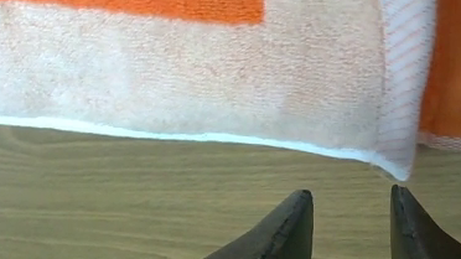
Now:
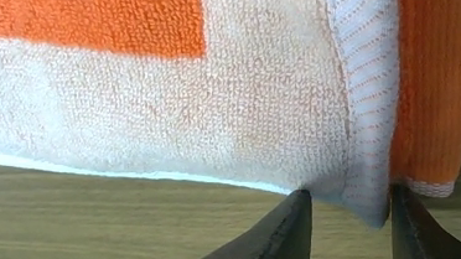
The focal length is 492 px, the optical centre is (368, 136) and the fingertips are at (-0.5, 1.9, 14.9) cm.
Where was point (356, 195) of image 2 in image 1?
[386, 150]
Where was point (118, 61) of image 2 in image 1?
[186, 27]
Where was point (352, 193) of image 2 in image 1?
[382, 149]
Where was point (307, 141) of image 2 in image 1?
[349, 96]
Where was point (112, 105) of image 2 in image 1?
[176, 68]
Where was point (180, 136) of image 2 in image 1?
[236, 95]
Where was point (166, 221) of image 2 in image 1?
[206, 185]
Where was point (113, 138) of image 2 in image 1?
[174, 97]
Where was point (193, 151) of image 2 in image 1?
[246, 108]
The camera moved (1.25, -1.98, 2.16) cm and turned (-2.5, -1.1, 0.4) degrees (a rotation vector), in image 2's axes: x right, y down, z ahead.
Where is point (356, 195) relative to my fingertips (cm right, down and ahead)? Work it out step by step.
In image 1: (386, 150)
Lens distortion: small
With the camera's turn undone = (386, 150) rotated by (2.5, 1.1, -0.4) degrees = (395, 128)
Shift in y = 128 - 195 = -67 px
Pixels from centre = 128 - 136 = -8 px
Depth = (focal length * move down - pixels from centre * move ahead) / shift = (492 * (-1.98) - (-8) * 2.16) / (-67) = (-974.16 - (-17.28)) / (-67) = -956.88 / (-67) = 14.3 cm
Right of the camera = (x - centre x) * depth / focal length = (356 - 368) * 14.3 / 492 = -0.3 cm
Down from the camera = (y - centre y) * depth / focal length = (195 - 136) * 14.3 / 492 = 1.7 cm
From the fingertips = (right, down, depth) - fingertips = (-0.3, 1.7, 14.3) - (-0.5, 1.9, 14.9) = (0.2, -0.2, -0.6) cm
Between the fingers? yes
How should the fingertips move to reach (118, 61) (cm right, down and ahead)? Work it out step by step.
In image 1: (186, 27)
Lens distortion: small
With the camera's turn undone = (186, 27) rotated by (2.5, 1.1, -0.4) degrees = (194, 6)
Shift in x = 194 - 118 = 76 px
Pixels from centre = 194 - 368 = -174 px
Depth = (focal length * move right - pixels from centre * move ahead) / shift = (492 * 1.25 - (-174) * 2.16) / 76 = (615 - (-375.84)) / 76 = 990.84 / 76 = 13.0 cm
Right of the camera = (x - centre x) * depth / focal length = (118 - 368) * 13.0 / 492 = -6.6 cm
Down from the camera = (y - centre y) * depth / focal length = (61 - 136) * 13.0 / 492 = -2.0 cm
From the fingertips = (right, down, depth) - fingertips = (-6.6, -2.0, 13.0) - (-0.5, 1.9, 14.9) = (-6.1, -3.9, -1.9) cm
Between the fingers? no
